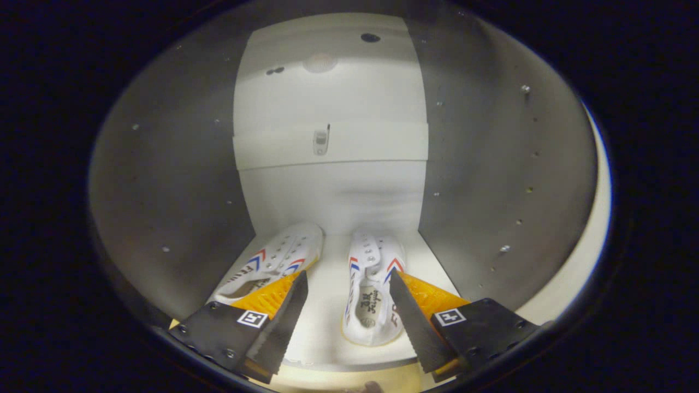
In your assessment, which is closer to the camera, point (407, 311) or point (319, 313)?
point (407, 311)

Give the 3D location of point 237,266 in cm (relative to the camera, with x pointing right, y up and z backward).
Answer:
(-20.1, -12.3, -24.1)

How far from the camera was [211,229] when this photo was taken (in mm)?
203

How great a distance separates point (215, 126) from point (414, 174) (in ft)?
1.18

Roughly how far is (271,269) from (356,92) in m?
0.33

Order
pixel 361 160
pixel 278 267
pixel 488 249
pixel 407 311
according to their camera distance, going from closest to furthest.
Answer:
pixel 407 311 < pixel 488 249 < pixel 278 267 < pixel 361 160

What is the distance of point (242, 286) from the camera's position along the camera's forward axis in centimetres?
16.4

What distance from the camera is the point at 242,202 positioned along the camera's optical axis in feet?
0.99

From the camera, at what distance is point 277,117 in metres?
0.25

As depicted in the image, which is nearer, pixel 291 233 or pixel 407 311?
pixel 407 311

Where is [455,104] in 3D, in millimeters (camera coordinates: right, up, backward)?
(129, 145, -167)

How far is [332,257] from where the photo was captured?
0.922ft

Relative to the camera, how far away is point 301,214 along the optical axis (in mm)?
329

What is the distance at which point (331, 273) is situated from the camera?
0.24 m

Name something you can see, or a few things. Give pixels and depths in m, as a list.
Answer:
- small fitting (321, 142): 0.273 m
- white back wall (330, 196): 0.315 m

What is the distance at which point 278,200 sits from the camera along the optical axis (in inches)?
12.38

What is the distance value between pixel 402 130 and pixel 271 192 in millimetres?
264

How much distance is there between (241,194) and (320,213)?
0.538 ft
